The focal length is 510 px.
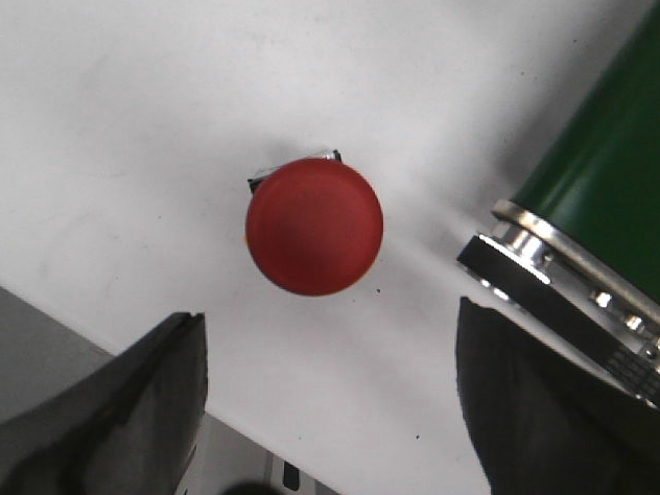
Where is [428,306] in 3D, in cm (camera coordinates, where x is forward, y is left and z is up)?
(22.9, -4.4, -2.6)

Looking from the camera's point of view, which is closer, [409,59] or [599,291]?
[599,291]

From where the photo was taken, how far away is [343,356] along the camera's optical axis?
0.753 feet

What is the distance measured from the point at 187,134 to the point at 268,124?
0.107 ft

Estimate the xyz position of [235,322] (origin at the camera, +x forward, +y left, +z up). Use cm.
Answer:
(22.1, 4.0, -3.2)

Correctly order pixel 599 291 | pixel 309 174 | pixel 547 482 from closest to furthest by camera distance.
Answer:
pixel 547 482
pixel 309 174
pixel 599 291

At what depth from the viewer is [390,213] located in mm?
218

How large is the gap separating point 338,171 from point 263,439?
5.74 inches

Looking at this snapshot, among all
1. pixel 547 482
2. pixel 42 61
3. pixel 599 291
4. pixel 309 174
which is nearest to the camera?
pixel 547 482

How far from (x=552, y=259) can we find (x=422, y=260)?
73 millimetres

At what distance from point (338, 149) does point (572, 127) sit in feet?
0.29

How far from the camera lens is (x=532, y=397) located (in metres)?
0.09

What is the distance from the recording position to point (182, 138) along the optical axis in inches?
8.00

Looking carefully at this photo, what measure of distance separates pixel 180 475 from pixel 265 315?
0.12 m

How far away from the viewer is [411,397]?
23.7cm

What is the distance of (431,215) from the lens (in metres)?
0.22

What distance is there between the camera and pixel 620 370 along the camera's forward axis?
7.14 inches

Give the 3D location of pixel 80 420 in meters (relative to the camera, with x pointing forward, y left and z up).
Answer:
(0.071, 0.034, -0.023)

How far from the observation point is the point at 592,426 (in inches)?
2.83

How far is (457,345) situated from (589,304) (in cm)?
7.2

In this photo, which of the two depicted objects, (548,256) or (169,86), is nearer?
(548,256)

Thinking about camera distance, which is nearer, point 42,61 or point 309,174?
point 309,174

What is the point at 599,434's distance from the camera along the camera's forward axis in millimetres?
70
